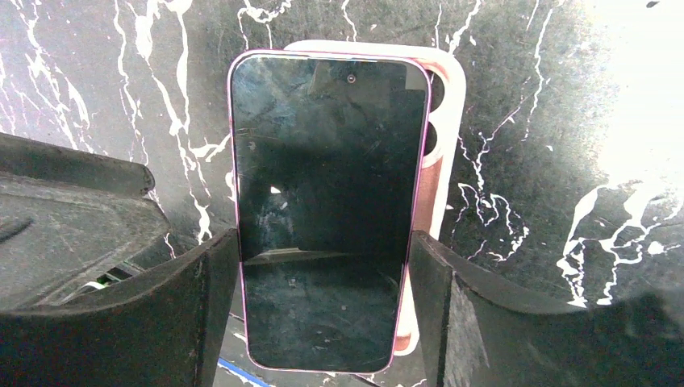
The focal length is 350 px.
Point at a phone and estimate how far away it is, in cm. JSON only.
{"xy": [328, 109], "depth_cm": 12.2}
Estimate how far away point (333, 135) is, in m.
0.126
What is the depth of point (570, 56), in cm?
11.0
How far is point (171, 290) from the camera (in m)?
0.086
